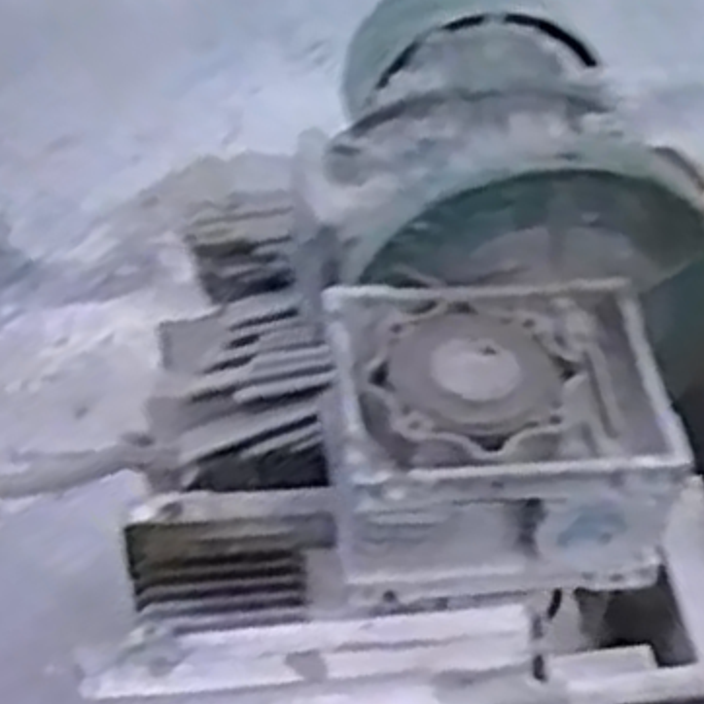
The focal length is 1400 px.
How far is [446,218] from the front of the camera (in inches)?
25.43

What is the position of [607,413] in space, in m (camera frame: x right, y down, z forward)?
(0.114, 0.027, 0.617)

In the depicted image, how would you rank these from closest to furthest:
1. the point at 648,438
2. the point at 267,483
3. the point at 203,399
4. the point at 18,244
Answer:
the point at 648,438, the point at 267,483, the point at 203,399, the point at 18,244

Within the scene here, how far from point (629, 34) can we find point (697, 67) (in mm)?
105

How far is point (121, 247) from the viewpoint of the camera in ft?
5.582

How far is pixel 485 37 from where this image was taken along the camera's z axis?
73.3 cm

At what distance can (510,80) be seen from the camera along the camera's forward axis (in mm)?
718

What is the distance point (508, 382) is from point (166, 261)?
1130mm

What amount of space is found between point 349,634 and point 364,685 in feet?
0.082

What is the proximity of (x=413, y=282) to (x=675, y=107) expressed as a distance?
1321 mm

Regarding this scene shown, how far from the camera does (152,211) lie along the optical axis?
5.642 feet

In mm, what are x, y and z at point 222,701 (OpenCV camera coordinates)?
(-57, 152, 607)

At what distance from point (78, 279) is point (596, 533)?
1166 millimetres

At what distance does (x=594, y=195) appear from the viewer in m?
0.639

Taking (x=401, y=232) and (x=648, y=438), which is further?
(x=401, y=232)

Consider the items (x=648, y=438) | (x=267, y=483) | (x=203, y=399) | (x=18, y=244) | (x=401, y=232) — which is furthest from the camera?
(x=18, y=244)

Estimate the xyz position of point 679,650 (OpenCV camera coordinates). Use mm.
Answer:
(153, 139, 636)

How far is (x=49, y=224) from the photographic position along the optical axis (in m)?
1.687

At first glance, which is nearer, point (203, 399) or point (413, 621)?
point (413, 621)

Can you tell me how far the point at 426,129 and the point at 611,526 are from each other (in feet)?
0.747

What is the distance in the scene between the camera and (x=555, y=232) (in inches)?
25.53

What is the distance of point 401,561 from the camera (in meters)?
0.615
